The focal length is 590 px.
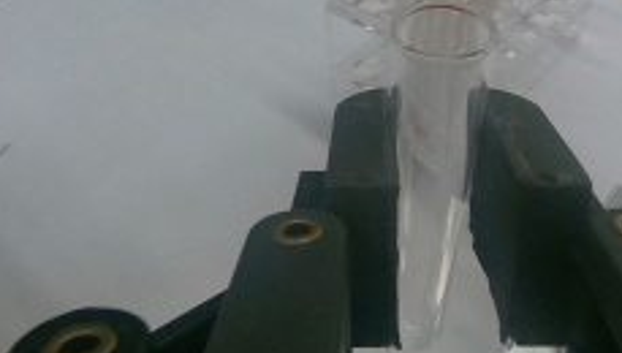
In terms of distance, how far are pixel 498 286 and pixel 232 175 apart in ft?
0.754

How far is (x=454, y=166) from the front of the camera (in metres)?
0.091

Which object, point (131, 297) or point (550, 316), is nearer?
point (550, 316)

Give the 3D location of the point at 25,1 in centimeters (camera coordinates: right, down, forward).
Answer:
(-19.4, -12.2, 42.9)

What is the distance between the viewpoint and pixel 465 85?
0.262 feet

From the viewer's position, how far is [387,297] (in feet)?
0.265

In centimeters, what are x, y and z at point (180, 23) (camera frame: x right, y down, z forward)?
(-8.5, -10.2, 40.1)

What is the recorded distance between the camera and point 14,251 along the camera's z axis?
0.285m

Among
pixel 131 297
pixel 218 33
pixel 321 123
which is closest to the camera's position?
pixel 131 297

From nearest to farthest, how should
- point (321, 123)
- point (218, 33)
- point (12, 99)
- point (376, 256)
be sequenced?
point (376, 256)
point (321, 123)
point (12, 99)
point (218, 33)

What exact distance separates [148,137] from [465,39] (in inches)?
10.81

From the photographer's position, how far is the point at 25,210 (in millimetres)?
301

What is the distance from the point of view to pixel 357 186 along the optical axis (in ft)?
0.253

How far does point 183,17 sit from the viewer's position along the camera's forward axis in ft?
1.332

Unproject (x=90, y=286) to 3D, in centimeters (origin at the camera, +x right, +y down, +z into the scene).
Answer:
(-9.2, 4.7, 26.9)

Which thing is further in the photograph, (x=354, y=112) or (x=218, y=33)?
(x=218, y=33)

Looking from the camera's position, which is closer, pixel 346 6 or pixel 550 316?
pixel 550 316

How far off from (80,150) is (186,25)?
11.9 cm

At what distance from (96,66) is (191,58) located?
0.056 meters

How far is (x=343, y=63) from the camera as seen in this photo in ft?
0.995

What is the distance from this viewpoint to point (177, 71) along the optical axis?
366mm

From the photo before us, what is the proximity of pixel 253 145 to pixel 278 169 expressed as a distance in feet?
0.076

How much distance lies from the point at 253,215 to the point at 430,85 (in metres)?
0.215
